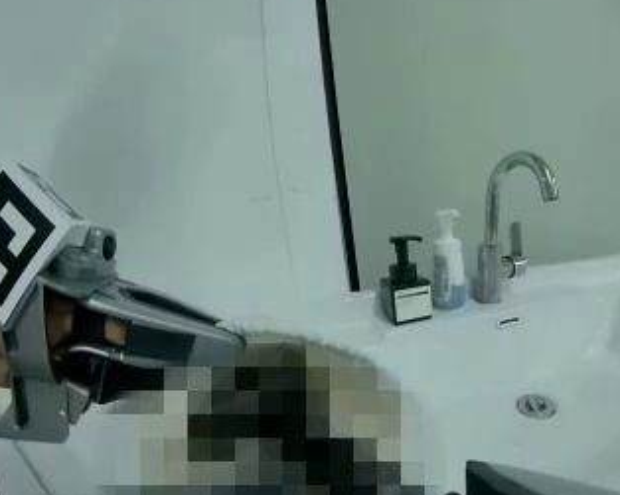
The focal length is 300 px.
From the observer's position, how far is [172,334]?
0.17 metres

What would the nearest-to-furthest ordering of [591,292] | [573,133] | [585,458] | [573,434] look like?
1. [585,458]
2. [573,434]
3. [591,292]
4. [573,133]

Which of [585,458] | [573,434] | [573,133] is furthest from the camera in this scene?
[573,133]

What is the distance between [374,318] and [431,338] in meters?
0.11

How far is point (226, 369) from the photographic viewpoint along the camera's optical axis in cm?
18.8

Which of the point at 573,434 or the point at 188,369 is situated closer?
the point at 188,369

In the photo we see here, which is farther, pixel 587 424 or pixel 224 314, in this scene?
pixel 224 314

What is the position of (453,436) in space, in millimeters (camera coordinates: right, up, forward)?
(207, -278, 348)

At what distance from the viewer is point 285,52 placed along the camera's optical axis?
1.716 feet

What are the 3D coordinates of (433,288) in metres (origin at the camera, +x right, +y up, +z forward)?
(0.207, -0.066, 0.472)

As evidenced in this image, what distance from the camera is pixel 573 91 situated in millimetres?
623

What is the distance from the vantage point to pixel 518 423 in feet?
1.09

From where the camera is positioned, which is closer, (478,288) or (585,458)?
(585,458)

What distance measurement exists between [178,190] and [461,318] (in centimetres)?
54.6

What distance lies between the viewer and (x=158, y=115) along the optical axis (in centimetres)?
54.1

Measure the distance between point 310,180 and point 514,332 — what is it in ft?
1.49

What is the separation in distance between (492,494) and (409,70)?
77.8 cm

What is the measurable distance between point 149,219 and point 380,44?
61.0cm

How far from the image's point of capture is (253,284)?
1.842 feet

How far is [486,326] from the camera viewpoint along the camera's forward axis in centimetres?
43.5

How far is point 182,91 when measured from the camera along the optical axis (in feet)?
1.76

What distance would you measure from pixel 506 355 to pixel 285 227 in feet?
1.51

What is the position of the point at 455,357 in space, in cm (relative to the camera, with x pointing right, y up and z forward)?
(23.7, -17.8, 42.7)
